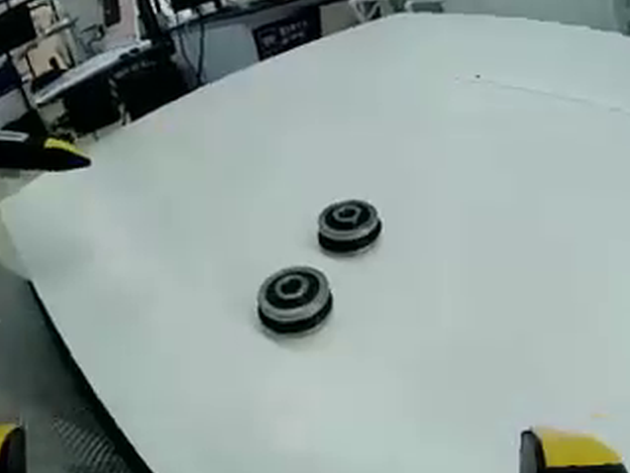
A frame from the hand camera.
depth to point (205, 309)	27.6 cm.
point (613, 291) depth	21.9 cm.
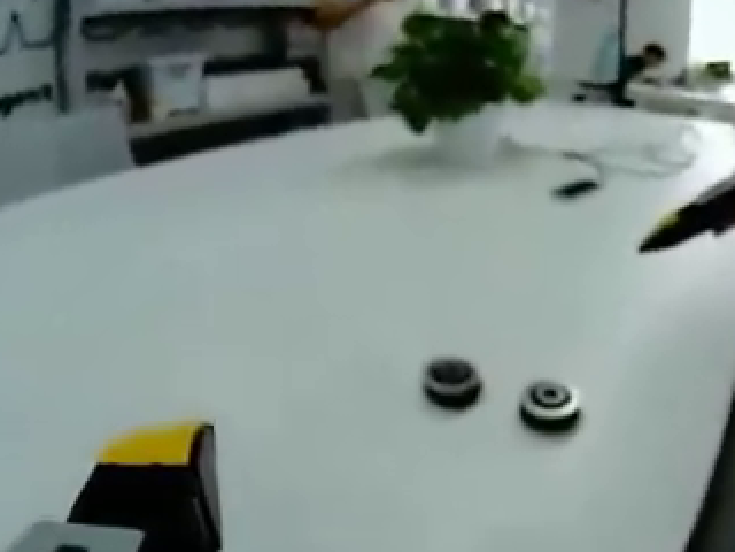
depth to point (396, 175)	90.5 cm.
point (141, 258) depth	60.8 cm.
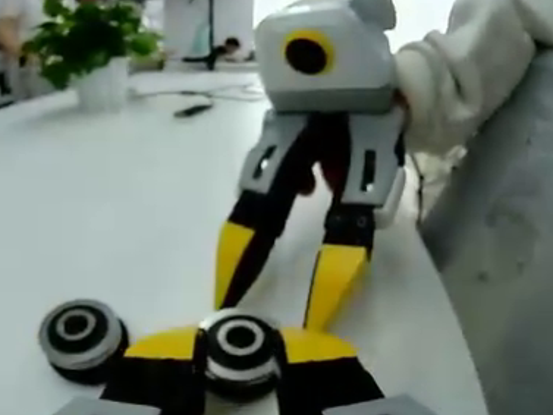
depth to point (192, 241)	21.6 cm.
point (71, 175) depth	30.0 cm.
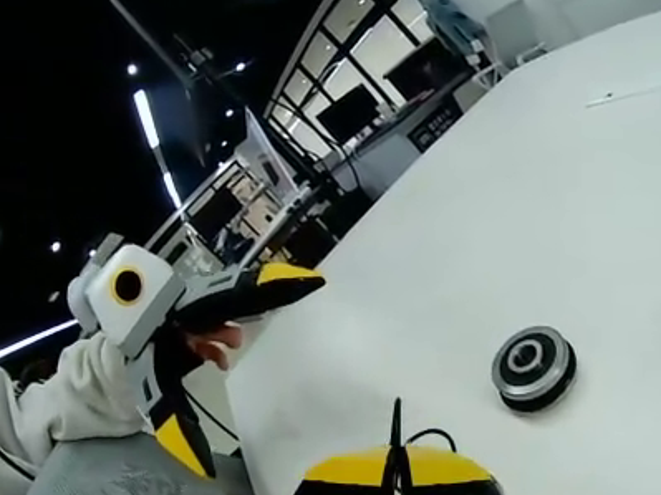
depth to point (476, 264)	27.4 cm.
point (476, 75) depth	203.6 cm.
